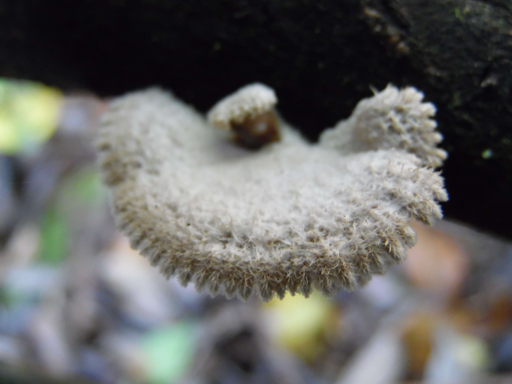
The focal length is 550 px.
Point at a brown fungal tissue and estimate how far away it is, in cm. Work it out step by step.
Pixel: (271, 189)
Opposite edges: (107, 184), (445, 194)
Size in pixels = sqrt((445 - 107)^2 + (194 - 184)^2) = 338 px
Physical size ≈ 2.4 cm
Distance = focal length * physical size / size in pixels = 550 * 2.4 / 338 = 3.9 cm
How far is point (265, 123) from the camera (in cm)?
4.3
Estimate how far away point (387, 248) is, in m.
0.04
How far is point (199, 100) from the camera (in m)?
0.05
